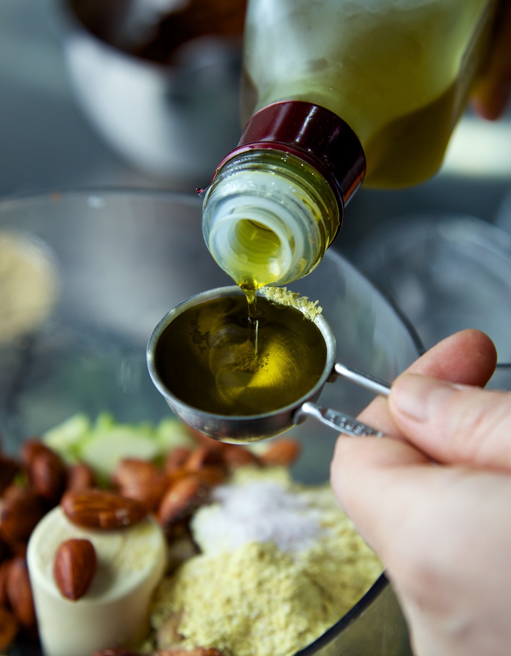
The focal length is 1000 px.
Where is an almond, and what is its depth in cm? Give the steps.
Location: (101, 509)
Edges: (60, 504), (145, 514)
Apparent size = sqrt((145 - 60)**2 + (514 - 504)**2) = 86 px
Physical size ~ 2.5 cm
Depth = focal length * physical size / apparent size = 1000 * 2.5 / 86 = 29.1 cm
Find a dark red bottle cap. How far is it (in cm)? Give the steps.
Location: (308, 142)
Edges: (251, 117), (365, 169)
Apparent size = sqrt((365 - 251)**2 + (169 - 117)**2) = 125 px
Physical size ~ 2.7 cm
Depth = focal length * physical size / apparent size = 1000 * 2.7 / 125 = 21.6 cm
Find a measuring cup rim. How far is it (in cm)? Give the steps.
Location: (234, 417)
Edges: (147, 342), (331, 372)
Apparent size = sqrt((331 - 147)**2 + (372 - 342)**2) = 186 px
Physical size ~ 4.4 cm
Depth = focal length * physical size / apparent size = 1000 * 4.4 / 186 = 23.7 cm
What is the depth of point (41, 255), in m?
0.352
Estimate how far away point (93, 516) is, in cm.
28.7
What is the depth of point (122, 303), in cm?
36.3
